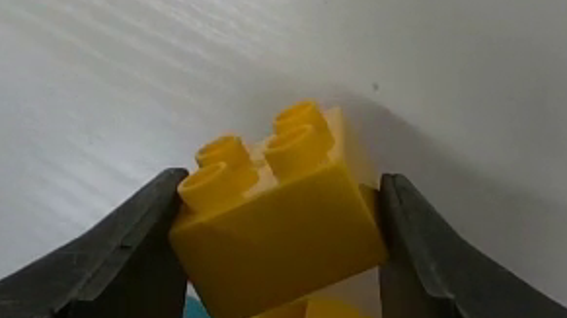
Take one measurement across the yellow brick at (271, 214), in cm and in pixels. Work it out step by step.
Physical span: about 2.8 cm
Edges: (238, 137), (305, 292)
Span in pixels = sqrt((305 - 238)^2 + (292 - 137)^2) = 169 px
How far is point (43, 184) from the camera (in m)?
0.18
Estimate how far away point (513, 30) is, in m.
0.17
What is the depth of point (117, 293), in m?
0.09
